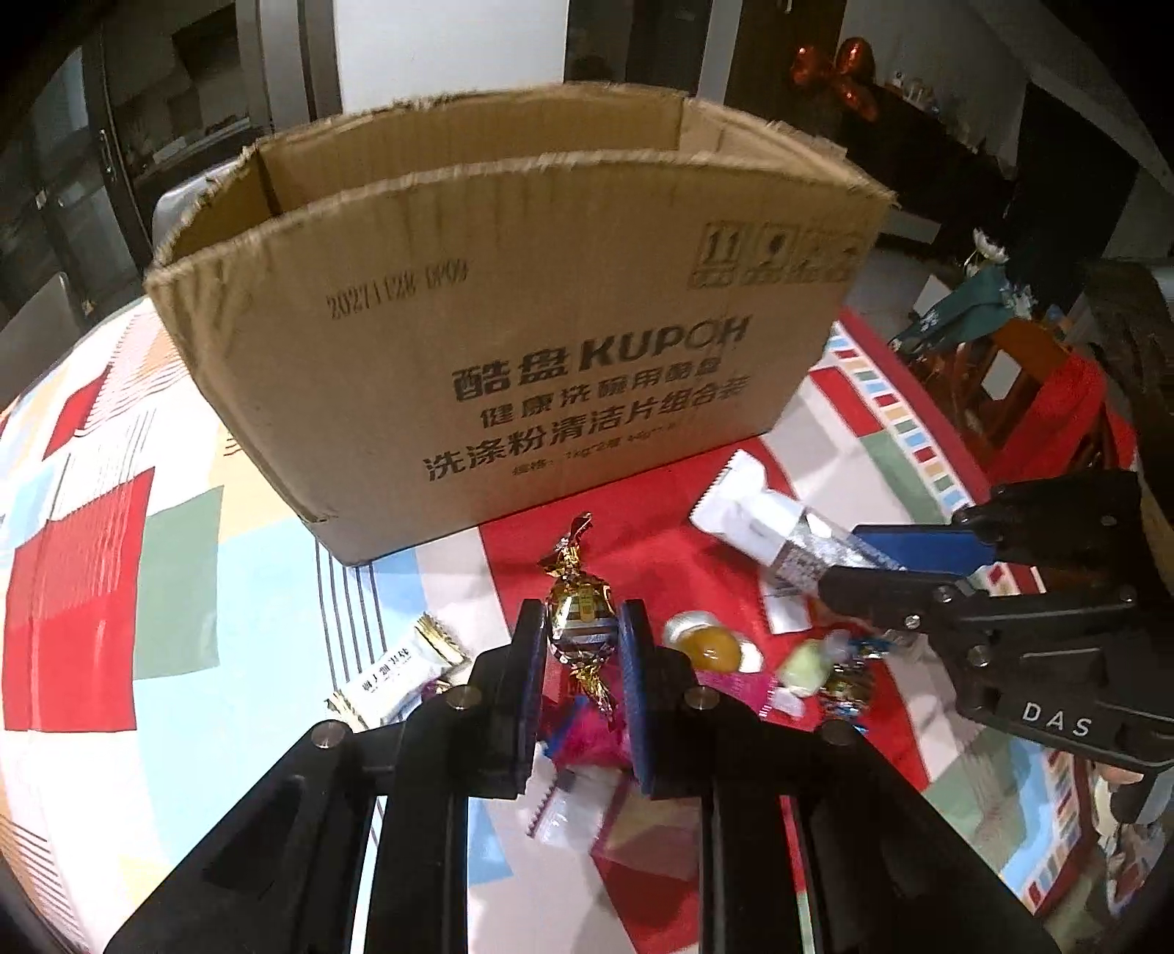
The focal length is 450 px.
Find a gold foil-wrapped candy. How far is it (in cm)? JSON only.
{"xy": [580, 610], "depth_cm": 12.0}
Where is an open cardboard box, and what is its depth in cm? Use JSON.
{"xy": [514, 323], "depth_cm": 10.9}
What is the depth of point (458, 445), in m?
0.141
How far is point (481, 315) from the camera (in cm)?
10.2
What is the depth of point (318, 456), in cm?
11.7
